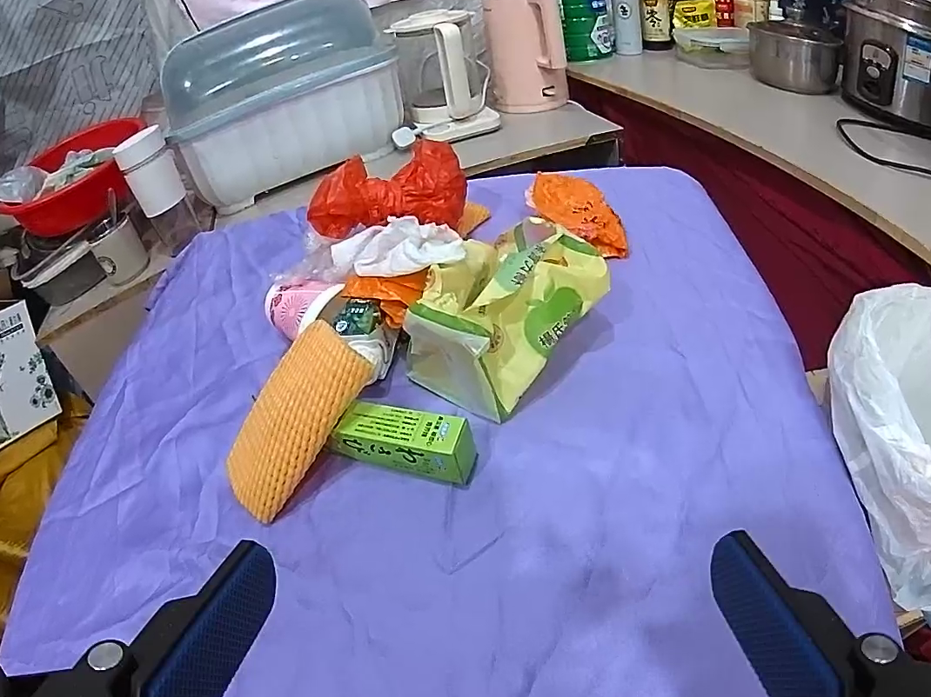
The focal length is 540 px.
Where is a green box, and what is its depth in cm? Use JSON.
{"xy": [405, 440], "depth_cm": 32.9}
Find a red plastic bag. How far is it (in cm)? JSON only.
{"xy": [392, 188], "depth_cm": 49.7}
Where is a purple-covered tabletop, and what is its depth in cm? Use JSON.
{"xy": [575, 514], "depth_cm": 32.2}
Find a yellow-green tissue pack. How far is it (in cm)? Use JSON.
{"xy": [514, 331], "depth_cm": 36.9}
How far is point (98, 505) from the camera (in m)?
0.370
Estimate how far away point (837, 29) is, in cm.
84.4
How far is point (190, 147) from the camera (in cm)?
68.1
